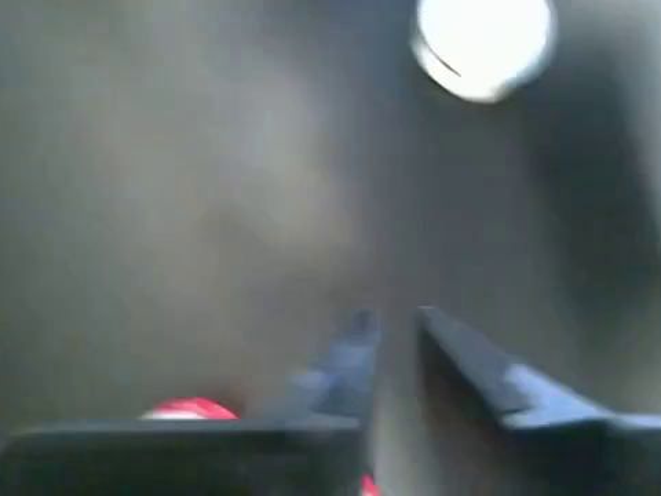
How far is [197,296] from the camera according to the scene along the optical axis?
311 millimetres

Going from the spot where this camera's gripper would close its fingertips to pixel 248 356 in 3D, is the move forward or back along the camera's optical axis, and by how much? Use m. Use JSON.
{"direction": "forward", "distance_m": 0.202}

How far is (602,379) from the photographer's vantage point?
31.6 cm

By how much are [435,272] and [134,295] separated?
0.210 m

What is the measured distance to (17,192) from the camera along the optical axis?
31.2cm

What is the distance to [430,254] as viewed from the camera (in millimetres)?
318

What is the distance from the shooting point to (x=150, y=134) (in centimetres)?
31.7

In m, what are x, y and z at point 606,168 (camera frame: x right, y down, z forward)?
(0.210, -0.060, 0.326)

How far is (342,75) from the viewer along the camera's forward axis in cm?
32.3

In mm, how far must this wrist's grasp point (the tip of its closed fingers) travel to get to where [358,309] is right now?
207

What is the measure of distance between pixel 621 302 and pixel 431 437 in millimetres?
174

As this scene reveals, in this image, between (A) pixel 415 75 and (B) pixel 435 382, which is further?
(A) pixel 415 75

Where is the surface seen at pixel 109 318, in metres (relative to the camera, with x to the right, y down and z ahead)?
(-0.149, 0.048, 0.309)

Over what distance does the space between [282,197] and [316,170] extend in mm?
31

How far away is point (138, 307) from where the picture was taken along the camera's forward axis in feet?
1.016

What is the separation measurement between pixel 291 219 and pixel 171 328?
11.0 centimetres

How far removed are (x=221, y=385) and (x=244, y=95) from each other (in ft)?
0.664

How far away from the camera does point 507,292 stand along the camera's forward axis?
1.043ft

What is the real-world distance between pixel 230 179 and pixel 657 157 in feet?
1.060

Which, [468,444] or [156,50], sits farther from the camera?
[156,50]

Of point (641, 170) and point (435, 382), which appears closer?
point (435, 382)

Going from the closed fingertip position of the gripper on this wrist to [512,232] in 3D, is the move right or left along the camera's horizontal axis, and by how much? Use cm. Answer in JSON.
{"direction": "right", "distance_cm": 11.8}

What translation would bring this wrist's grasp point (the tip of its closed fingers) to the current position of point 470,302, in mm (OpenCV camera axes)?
(84, 20, 208)

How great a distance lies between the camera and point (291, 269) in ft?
1.031

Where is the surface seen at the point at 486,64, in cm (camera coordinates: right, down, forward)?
(10.6, -12.4, 29.5)
